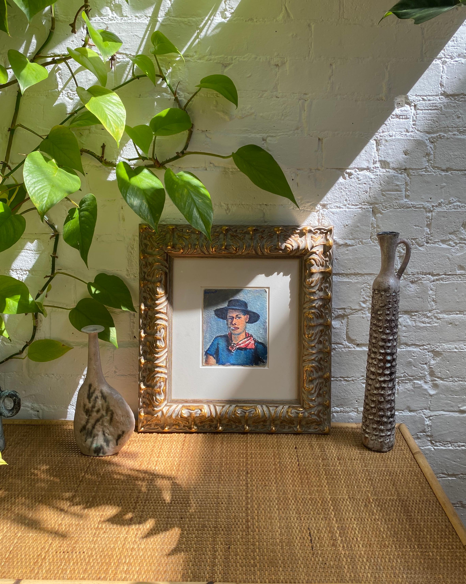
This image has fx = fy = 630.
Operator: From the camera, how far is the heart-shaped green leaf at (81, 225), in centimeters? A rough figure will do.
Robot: Close to 102 centimeters.
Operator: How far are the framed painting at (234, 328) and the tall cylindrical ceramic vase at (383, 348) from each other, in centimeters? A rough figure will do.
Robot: Roughly 28 centimeters in a straight line.
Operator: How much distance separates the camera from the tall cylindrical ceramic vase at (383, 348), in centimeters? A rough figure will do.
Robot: Around 109 centimeters.
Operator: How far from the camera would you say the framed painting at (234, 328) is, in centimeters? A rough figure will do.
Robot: It's 120 centimeters away.
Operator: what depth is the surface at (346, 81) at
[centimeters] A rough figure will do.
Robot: The depth is 113 centimeters.
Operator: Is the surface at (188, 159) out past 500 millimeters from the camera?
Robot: yes
